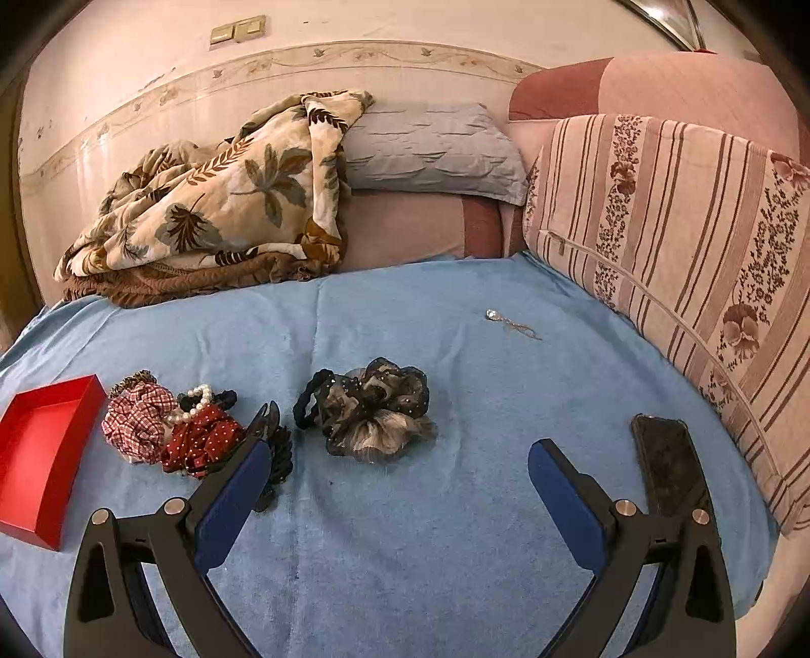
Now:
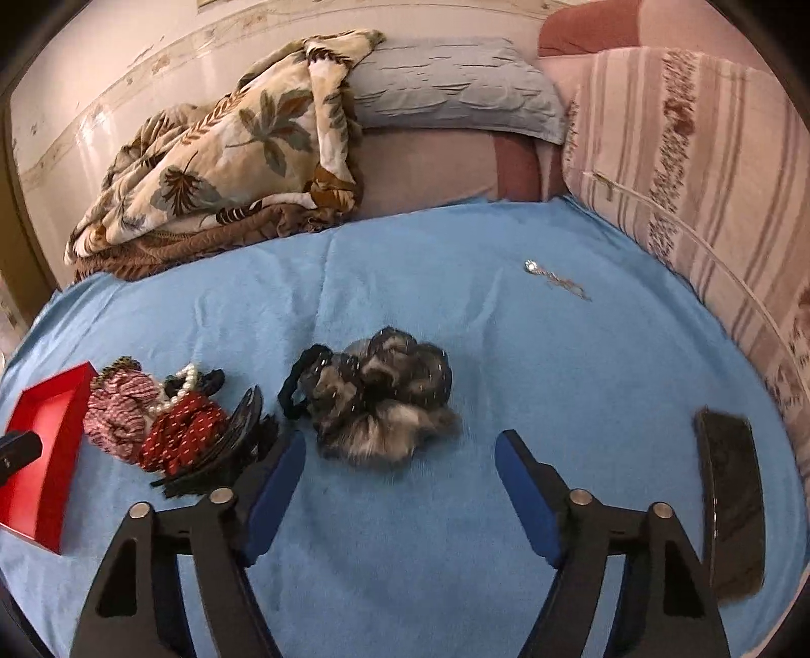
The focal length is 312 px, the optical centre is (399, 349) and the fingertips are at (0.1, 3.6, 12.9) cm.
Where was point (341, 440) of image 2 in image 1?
[346, 439]
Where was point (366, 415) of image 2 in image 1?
[365, 421]
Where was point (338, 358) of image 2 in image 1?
[342, 378]
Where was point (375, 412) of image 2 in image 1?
[373, 418]
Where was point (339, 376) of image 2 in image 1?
[345, 392]
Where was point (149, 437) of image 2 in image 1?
[172, 439]
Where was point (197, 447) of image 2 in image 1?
[221, 447]
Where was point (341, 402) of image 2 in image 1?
[347, 410]
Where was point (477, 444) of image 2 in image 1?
[448, 445]
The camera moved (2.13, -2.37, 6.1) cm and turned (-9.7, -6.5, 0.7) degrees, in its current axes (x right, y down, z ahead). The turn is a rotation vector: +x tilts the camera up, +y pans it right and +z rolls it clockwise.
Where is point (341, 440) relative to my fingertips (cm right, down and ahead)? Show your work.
In image 1: (346, 439)
Lens distortion: small
With the camera's turn undone = (346, 439) rotated by (9.7, 6.5, -0.7) degrees = (384, 384)
Parallax in y = 384 - 440 = -56 px
Pixels from centre = 384 - 349 = 35 px
Depth = (focal length * move down - pixels from centre * move ahead) / parallax = (312 * (-2.37) - 35 * 6.1) / (-56) = (-739.44 - 213.5) / (-56) = -952.94 / (-56) = 17.0 cm
Right of the camera: about -3.3 cm
Down from the camera: about 5.1 cm
Offset = (right, down, depth) - fingertips = (-3.3, 5.1, 17.0) - (0.1, 3.6, 12.9) = (-3.4, 1.5, 4.1) cm
Would the fingertips close on that exact spot? no
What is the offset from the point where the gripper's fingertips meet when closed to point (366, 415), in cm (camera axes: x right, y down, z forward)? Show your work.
In image 1: (365, 421)
Lens distortion: small
With the camera's turn undone = (365, 421) rotated by (9.7, 6.5, -0.7) degrees = (402, 367)
Parallax in y = 367 - 415 = -48 px
Pixels from centre = 367 - 349 = 18 px
Depth = (focal length * move down - pixels from centre * move ahead) / parallax = (312 * (-2.37) - 18 * 6.1) / (-48) = (-739.44 - 109.8) / (-48) = -849.24 / (-48) = 17.7 cm
Right of the camera = (x - centre x) * depth / focal length = (366 - 399) * 17.7 / 312 = -1.9 cm
Down from the camera = (y - centre y) * depth / focal length = (415 - 349) * 17.7 / 312 = 3.7 cm
Offset = (right, down, depth) - fingertips = (-1.9, 3.7, 17.7) - (0.1, 3.6, 12.9) = (-2.0, 0.1, 4.8) cm
Would the fingertips close on that exact spot? no
